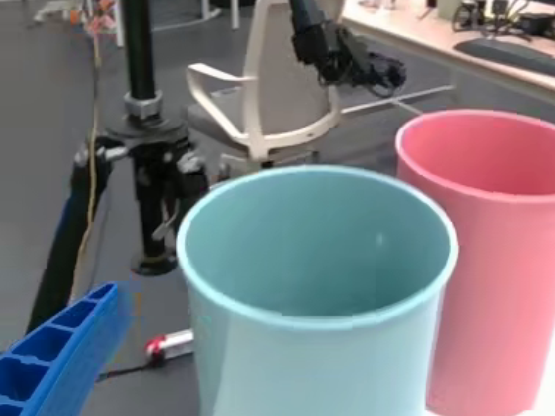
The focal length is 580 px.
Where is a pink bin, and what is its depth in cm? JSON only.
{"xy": [497, 260], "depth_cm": 41.2}
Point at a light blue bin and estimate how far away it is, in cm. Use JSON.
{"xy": [316, 349], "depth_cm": 27.8}
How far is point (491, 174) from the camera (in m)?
0.546
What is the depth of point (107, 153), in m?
0.683
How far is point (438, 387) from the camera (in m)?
0.480
